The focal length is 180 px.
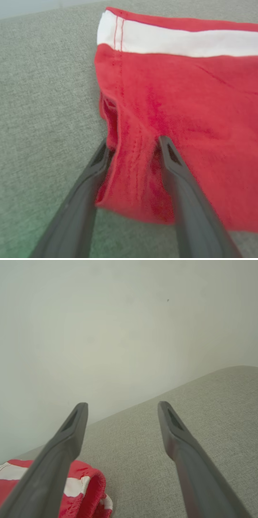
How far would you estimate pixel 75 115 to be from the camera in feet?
0.38

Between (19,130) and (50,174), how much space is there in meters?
0.04

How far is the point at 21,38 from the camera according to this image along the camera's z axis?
15.4cm

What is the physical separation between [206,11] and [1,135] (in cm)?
25.9

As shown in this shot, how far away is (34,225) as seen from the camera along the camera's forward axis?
0.08 m

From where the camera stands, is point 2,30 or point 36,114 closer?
point 36,114

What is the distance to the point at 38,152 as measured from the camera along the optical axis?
3.92 inches

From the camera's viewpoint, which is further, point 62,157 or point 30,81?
point 30,81

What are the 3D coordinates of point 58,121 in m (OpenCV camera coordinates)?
(-0.045, -0.004, 0.111)

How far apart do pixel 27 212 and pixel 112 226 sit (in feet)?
0.14

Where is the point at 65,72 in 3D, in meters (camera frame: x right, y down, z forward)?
(-0.048, -0.043, 0.134)

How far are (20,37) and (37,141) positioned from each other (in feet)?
0.36

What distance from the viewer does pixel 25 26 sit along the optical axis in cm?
16.6

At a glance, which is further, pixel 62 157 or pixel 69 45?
pixel 69 45

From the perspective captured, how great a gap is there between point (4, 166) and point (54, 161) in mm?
26

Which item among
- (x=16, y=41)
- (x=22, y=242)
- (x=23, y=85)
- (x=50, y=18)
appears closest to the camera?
(x=22, y=242)

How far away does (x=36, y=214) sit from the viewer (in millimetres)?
84

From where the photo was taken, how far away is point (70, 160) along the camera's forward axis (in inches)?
3.89

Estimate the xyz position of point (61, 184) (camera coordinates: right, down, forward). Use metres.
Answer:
(-0.036, 0.030, 0.092)

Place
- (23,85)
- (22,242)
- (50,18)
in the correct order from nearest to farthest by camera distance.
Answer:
1. (22,242)
2. (23,85)
3. (50,18)

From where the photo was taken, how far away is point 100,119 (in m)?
0.11

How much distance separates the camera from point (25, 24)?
0.17 m

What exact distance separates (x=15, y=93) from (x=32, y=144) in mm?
43
